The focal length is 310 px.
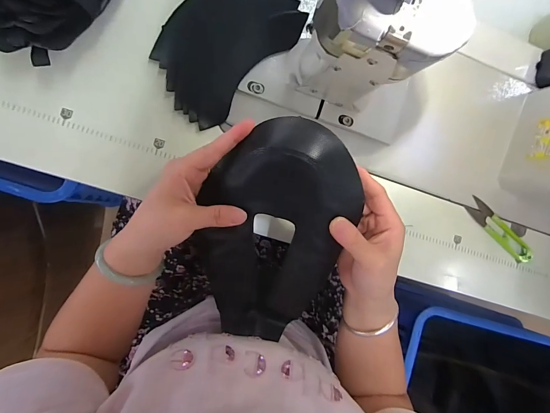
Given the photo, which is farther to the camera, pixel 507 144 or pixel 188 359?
pixel 507 144

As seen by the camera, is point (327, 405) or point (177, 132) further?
point (177, 132)

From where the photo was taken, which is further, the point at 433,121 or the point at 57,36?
the point at 433,121

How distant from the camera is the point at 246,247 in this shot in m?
0.303

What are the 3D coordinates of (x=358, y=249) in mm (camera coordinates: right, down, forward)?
(73, 38, 278)

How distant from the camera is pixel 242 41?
13.62 inches

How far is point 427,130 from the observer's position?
400mm

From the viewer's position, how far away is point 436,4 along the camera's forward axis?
8.25 inches

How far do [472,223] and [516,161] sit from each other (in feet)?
0.320

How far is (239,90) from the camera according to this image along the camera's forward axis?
0.359 metres

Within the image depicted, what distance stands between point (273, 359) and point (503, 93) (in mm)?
437

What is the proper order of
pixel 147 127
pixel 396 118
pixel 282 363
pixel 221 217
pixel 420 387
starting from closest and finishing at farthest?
1. pixel 221 217
2. pixel 282 363
3. pixel 147 127
4. pixel 396 118
5. pixel 420 387

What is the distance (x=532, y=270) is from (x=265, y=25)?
0.473 meters

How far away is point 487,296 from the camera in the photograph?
0.424 metres

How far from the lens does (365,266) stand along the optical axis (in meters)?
0.278

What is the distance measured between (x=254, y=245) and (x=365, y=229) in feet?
0.358

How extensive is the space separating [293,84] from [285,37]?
49 millimetres

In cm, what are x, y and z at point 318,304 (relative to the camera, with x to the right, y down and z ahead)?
(7.4, 16.9, 54.1)

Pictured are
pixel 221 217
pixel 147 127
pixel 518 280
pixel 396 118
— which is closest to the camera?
pixel 221 217

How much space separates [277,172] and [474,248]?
0.323 metres

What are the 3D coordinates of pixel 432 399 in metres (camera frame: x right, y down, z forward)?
(0.302, 0.370, 0.605)

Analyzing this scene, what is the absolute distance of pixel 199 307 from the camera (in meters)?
0.464

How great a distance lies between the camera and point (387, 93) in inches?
15.10
